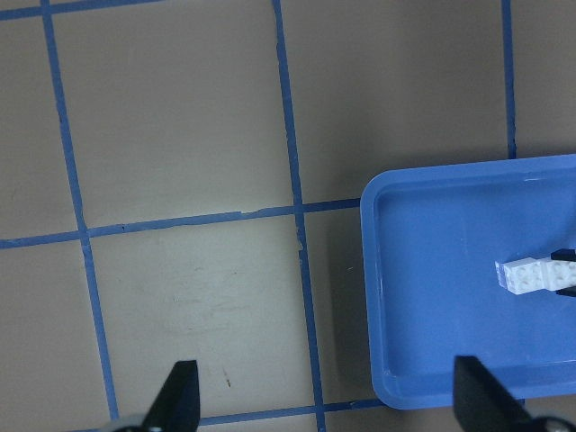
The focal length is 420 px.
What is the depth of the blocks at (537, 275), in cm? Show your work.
Actual span ≈ 3.5 cm
Edges: (535, 259), (540, 290)
Span in pixels = √((540 - 535)² + (290 - 259)²) = 31 px
Depth = focal length × actual span / span in pixels = 420 × 3.5 / 31 = 47.4 cm
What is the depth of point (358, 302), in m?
0.478
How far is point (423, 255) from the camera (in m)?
0.471
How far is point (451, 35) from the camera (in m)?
0.444
